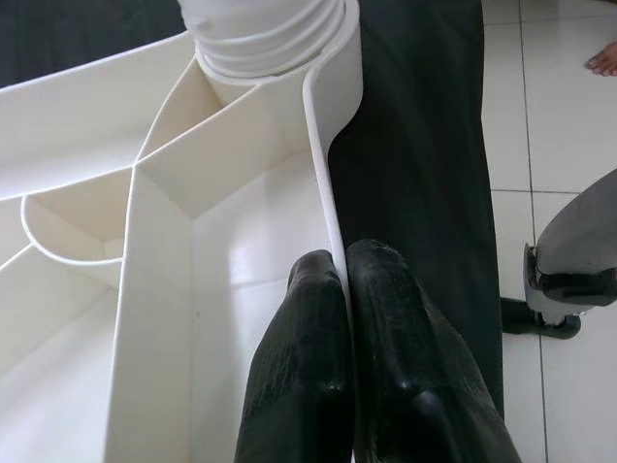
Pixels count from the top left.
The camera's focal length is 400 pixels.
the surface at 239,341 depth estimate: 147mm
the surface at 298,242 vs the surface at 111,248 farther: the surface at 111,248
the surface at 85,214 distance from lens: 183mm
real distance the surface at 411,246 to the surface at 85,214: 147mm
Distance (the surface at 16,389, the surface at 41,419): 23mm
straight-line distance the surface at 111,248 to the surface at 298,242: 102mm
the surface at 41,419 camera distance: 169mm
